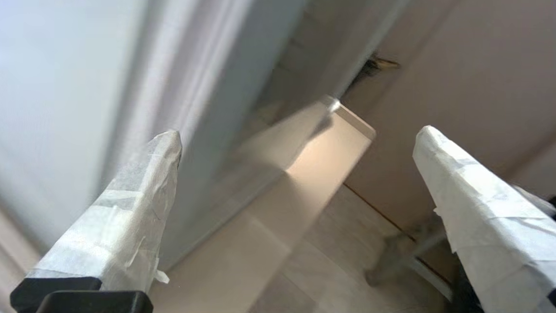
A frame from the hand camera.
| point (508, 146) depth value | 152.5 centimeters. |
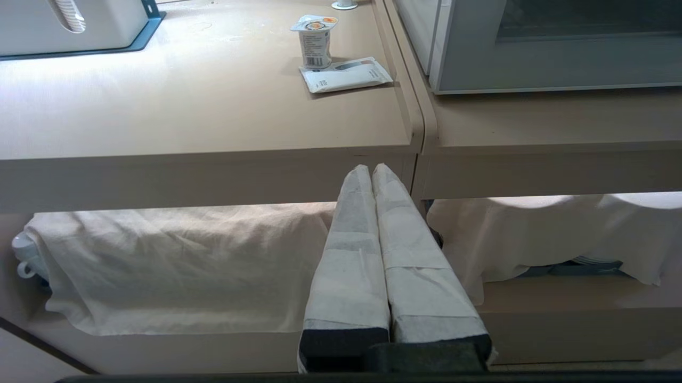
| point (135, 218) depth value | 73.7 centimeters. |
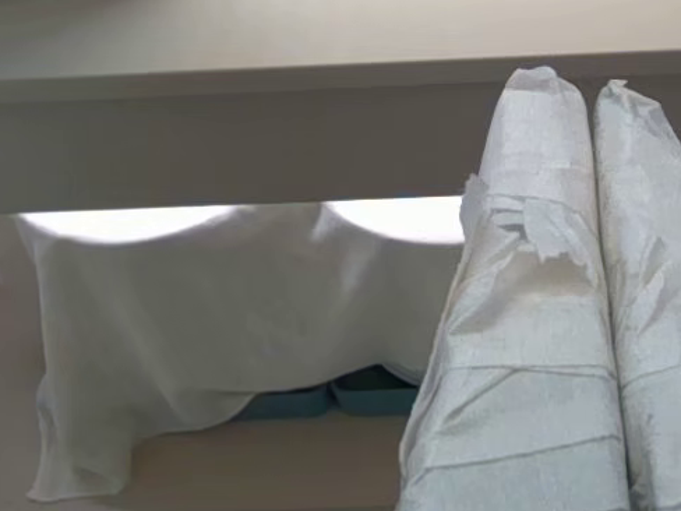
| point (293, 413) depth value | 85.4 centimeters. |
